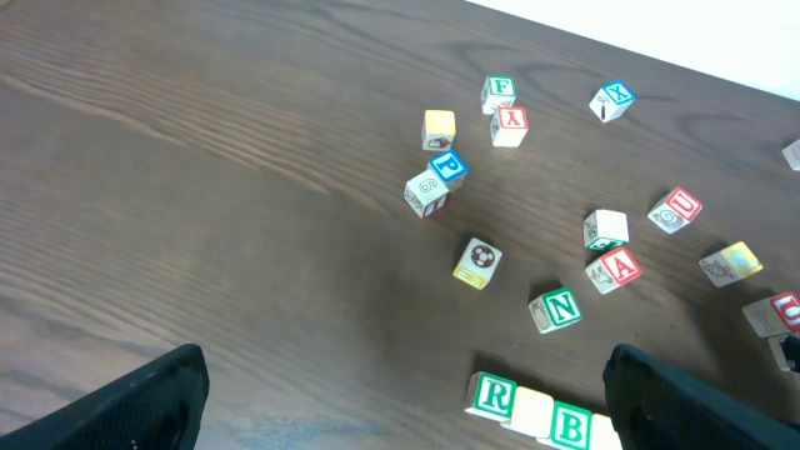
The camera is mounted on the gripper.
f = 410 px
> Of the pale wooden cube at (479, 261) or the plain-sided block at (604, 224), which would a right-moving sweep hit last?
the plain-sided block
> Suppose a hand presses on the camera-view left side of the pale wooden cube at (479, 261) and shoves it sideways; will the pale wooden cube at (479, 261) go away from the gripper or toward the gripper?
away from the gripper
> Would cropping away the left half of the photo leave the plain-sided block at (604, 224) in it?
yes
